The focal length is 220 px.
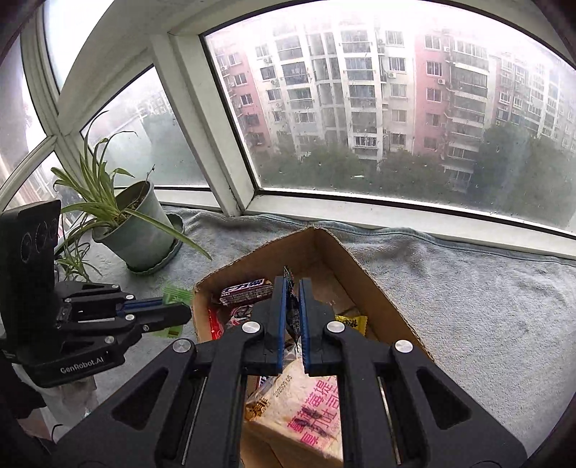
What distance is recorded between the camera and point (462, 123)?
0.587ft

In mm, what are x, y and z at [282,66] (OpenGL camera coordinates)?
(-8, 194, -216)

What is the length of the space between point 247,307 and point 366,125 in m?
0.26

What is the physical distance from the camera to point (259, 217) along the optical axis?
35.8cm

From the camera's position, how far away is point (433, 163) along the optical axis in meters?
0.23

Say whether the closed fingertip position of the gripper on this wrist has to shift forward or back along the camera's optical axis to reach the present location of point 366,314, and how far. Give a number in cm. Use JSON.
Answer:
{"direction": "forward", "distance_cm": 8.7}

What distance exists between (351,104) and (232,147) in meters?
0.18

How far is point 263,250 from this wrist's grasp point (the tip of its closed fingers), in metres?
0.12

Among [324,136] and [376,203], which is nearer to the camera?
[324,136]

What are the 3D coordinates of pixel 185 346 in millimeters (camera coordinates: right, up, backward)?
(-35, -40, -62)

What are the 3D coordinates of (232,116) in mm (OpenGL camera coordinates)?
(-84, 164, -290)

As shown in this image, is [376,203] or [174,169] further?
[174,169]

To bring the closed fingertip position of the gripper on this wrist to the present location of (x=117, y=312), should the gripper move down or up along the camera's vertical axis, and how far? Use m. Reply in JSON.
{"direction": "down", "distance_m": 0.025}

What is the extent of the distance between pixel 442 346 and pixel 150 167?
0.67 m

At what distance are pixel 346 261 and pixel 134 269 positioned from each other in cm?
37.0

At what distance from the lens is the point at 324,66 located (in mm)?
201

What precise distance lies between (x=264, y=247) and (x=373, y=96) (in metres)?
0.22

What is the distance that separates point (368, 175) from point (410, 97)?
0.13 meters

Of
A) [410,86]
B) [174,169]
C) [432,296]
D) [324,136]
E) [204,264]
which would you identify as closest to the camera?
[410,86]

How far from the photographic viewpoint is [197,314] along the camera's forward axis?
207 millimetres

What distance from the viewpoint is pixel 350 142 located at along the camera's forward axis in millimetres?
266

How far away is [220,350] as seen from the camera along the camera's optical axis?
6.4cm

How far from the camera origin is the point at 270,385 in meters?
0.15

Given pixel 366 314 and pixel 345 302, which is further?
pixel 345 302

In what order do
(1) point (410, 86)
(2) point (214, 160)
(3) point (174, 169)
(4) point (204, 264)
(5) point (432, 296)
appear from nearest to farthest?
(1) point (410, 86) → (5) point (432, 296) → (2) point (214, 160) → (4) point (204, 264) → (3) point (174, 169)

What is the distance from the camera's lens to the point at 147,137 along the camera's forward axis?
38.9 centimetres

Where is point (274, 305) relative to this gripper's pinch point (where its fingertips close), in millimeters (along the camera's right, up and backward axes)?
(-8, 4, 40)
